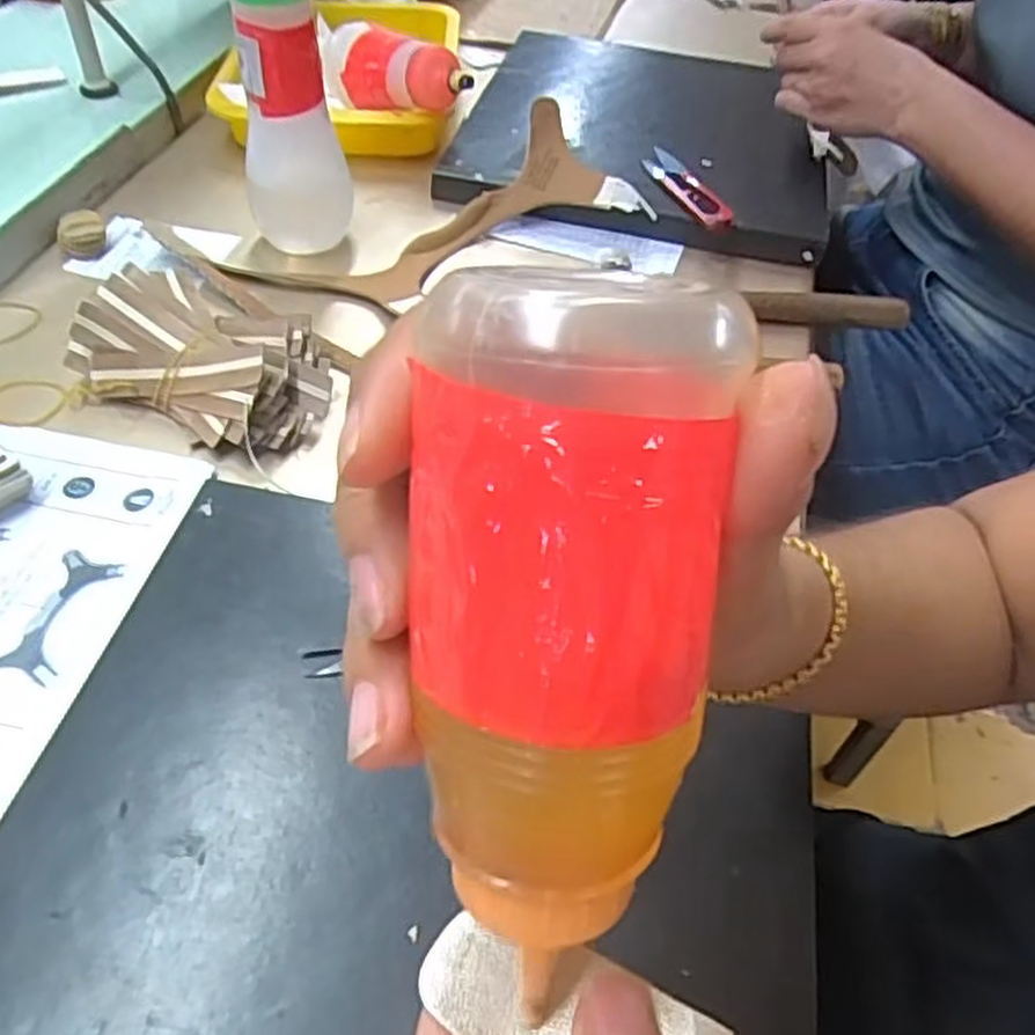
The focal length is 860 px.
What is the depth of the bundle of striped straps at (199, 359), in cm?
49.8
